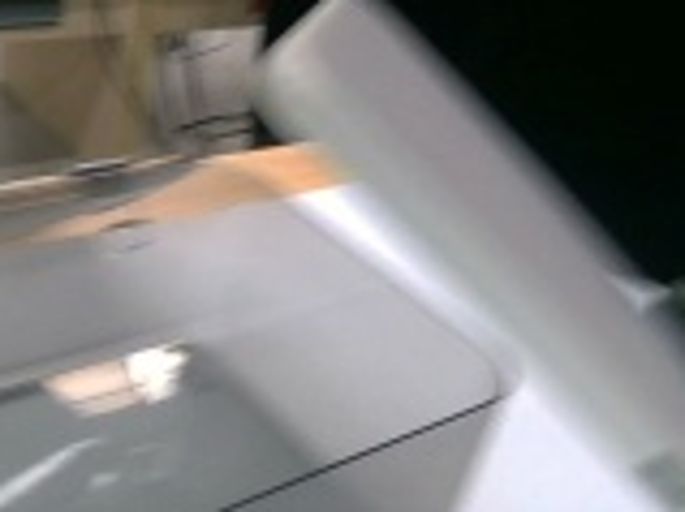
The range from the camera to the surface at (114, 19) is 1.6 m.
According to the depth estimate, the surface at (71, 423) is 0.4 m from the camera.
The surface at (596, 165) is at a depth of 1.5 m.
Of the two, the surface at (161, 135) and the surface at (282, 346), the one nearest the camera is the surface at (282, 346).
